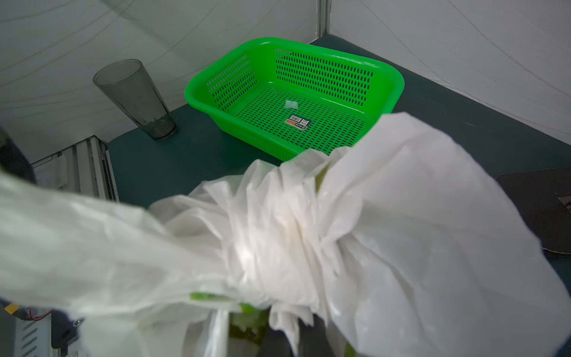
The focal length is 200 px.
How far into the scene is the green perforated basket located at (293,93), counting from the camera? Write numbers in words.
fifty-three centimetres

Given pixel (189,90) and pixel (180,80), return the one closer to the camera.
pixel (189,90)

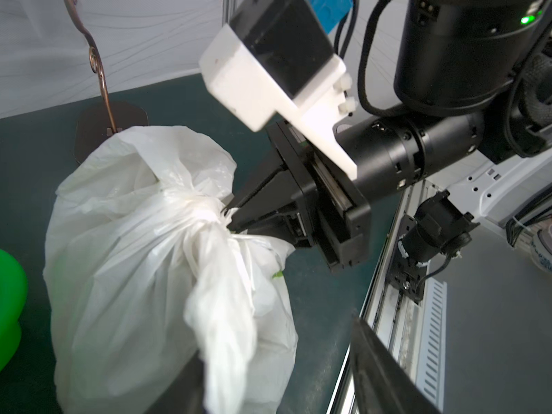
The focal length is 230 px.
How far into the scene is pixel (366,309), counting from the camera? Write numbers in words.
thirty-eight centimetres

Given pixel (502,262) and pixel (367,193), return the one closer to the camera.
pixel (367,193)

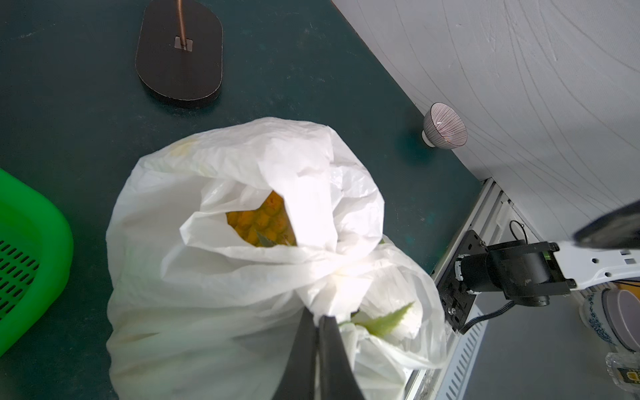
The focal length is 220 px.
How far into the scene is pixel (418,232), counting from the camera? Write numbers in words.
forty-four centimetres

Given pixel (472,175) and pixel (258,36), return the one closer to the camera.
pixel (258,36)

